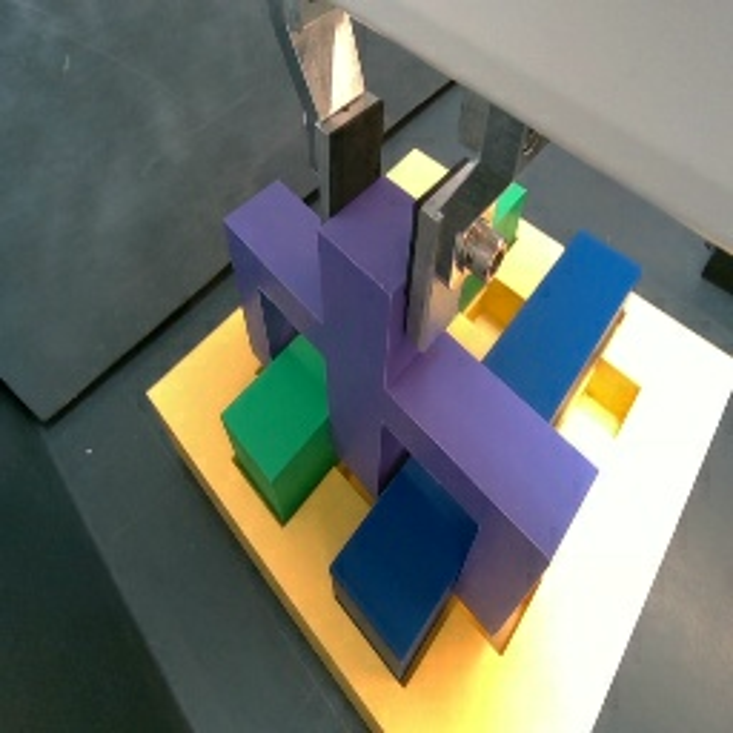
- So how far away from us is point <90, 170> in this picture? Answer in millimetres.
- 301 mm
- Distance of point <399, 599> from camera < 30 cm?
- yes
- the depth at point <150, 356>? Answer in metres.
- 0.322 m
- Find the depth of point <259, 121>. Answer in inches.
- 14.2 in
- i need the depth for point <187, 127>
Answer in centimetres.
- 33.3 cm
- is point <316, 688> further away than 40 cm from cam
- no
